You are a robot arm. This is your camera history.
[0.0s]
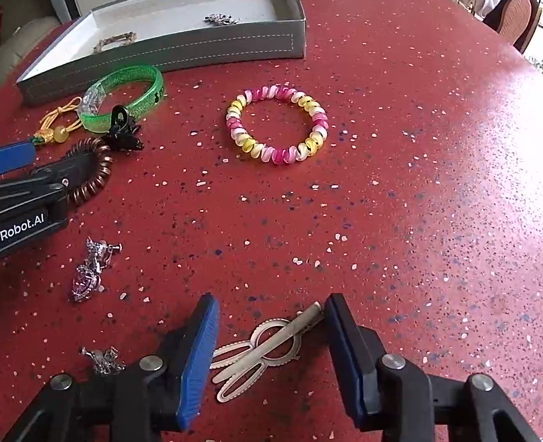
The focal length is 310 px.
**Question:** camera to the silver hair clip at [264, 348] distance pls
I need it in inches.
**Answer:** That's 4.6 in.

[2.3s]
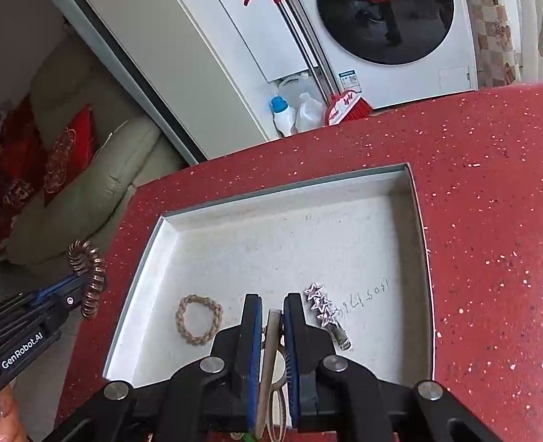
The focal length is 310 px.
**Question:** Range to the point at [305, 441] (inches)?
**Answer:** Looks like 7.1 in.

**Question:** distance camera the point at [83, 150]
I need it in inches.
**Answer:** Depth: 45.8 in.

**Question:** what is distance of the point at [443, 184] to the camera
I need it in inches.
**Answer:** Its depth is about 10.3 in.

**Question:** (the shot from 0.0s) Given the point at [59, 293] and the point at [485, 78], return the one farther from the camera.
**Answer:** The more distant is the point at [485, 78].

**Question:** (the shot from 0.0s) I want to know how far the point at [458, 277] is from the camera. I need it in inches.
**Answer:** Approximately 5.2 in.

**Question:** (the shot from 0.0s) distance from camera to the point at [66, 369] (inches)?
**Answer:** Roughly 4.5 in from the viewpoint.

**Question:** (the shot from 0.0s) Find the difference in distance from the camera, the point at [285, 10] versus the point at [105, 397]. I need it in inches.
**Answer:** 9.4 in, approximately.

